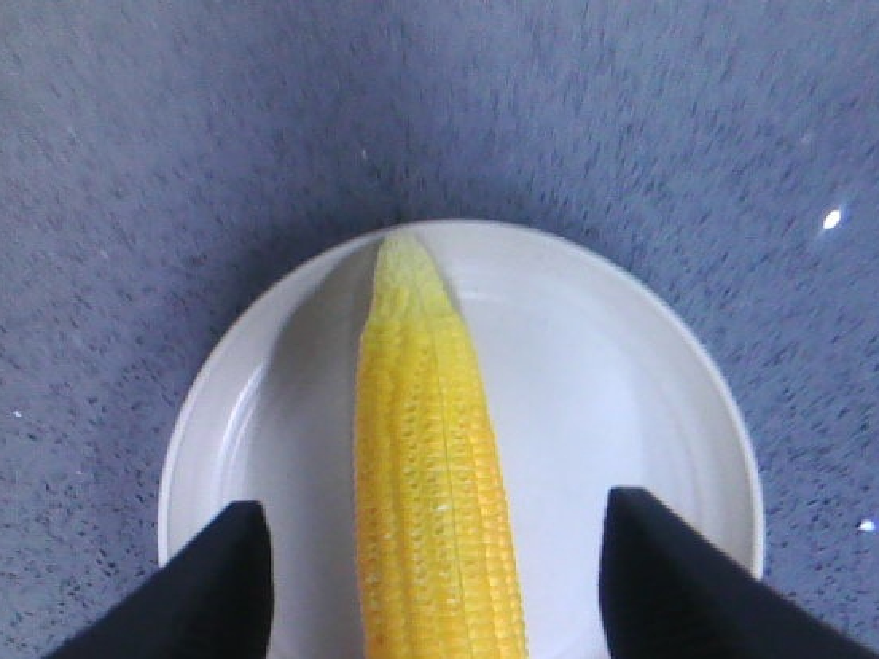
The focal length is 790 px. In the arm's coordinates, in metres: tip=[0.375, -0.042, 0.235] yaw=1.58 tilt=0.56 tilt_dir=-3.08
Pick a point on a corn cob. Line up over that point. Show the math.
Corn cob: at (437, 564)
Spot straight below the gripper: (437, 521)
Error right in the image: about 0.000 m
Error up in the image: about -0.012 m
Image right, in the arm's axes = (cos(yaw), sin(yaw)) = (cos(1.58), sin(1.58)) = (-0.009, 1.000)
Image up, in the arm's axes = (-sin(yaw), cos(yaw)) = (-1.000, -0.009)
Move = error right * image right + error up * image up = 0.000 * (-0.009, 1.000) + (-0.012) * (-1.000, -0.009) = (0.012, 0.000) m
Target = tip + move = (0.375, -0.042) + (0.012, 0.000) = (0.387, -0.042) m
Length of the move = sqrt(0.012^2 + 0.000^2) = 0.012 m
Lined up before the move (within 0.02 m)? 0.012 < 0.02, so yes
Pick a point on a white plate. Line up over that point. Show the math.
White plate: at (605, 390)
Spot straight below the gripper: (437, 521)
Error right in the image: about 0.059 m
Error up in the image: about 0.044 m
Image right, in the arm's axes = (cos(yaw), sin(yaw)) = (cos(1.58), sin(1.58)) = (-0.009, 1.000)
Image up, in the arm's axes = (-sin(yaw), cos(yaw)) = (-1.000, -0.009)
Move = error right * image right + error up * image up = 0.059 * (-0.009, 1.000) + 0.044 * (-1.000, -0.009) = (-0.045, 0.059) m
Target = tip + move = (0.375, -0.042) + (-0.045, 0.059) = (0.330, 0.017) m
Length of the move = sqrt((-0.045)^2 + 0.059^2) = 0.074 m
Lined up before the move (within 0.02 m)? 0.074 >= 0.02, so no
